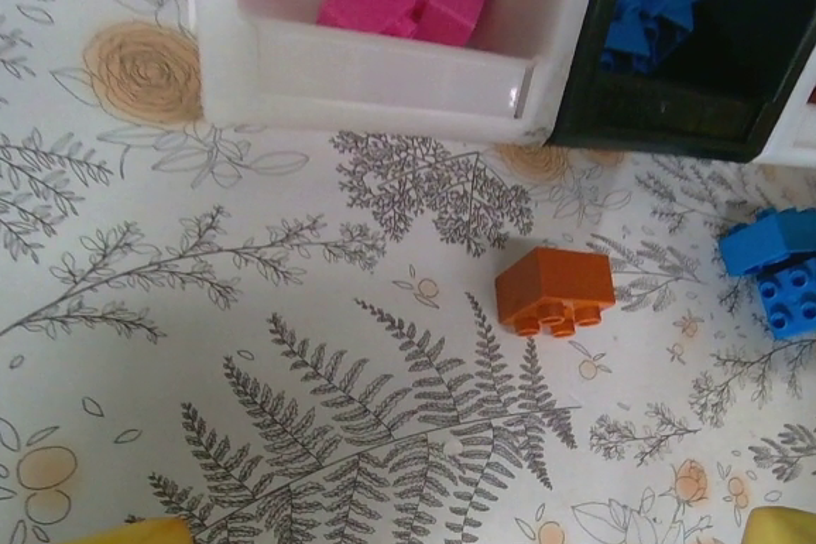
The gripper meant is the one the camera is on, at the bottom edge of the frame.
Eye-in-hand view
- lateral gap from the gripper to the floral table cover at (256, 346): left 6.5 centimetres
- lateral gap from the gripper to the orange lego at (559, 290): right 3.3 centimetres
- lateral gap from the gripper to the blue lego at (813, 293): right 16.4 centimetres
